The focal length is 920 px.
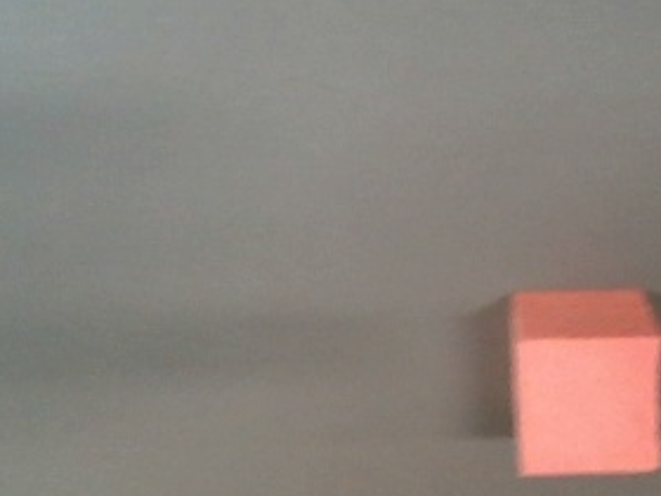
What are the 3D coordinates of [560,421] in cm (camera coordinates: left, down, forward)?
(-9.4, 7.1, 36.5)

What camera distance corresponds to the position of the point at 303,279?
0.428 m

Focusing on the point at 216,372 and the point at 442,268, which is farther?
the point at 216,372

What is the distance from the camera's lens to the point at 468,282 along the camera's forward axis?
416mm

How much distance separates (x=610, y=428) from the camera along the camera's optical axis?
362 millimetres

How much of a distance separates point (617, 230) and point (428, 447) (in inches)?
5.51

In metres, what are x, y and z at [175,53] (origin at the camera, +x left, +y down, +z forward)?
(0.064, -0.082, 0.408)

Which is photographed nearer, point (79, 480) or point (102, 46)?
point (102, 46)

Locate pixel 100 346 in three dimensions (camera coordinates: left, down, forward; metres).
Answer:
(0.107, 0.047, 0.453)

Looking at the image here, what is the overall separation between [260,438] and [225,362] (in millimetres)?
42

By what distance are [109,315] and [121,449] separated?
7.1 centimetres

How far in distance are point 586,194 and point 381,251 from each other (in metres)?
0.096

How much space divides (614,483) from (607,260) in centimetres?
11.5

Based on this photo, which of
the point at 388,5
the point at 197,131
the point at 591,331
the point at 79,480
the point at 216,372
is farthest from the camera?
the point at 79,480

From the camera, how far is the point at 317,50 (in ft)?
1.304

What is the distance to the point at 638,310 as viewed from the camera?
1.241 ft

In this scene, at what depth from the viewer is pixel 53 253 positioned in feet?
1.454

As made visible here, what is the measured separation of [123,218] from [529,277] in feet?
0.609

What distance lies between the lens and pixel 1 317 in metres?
0.456

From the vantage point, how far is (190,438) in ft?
1.508

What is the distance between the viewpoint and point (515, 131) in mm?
393

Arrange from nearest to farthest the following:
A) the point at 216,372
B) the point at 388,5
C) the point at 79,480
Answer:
the point at 388,5 < the point at 216,372 < the point at 79,480
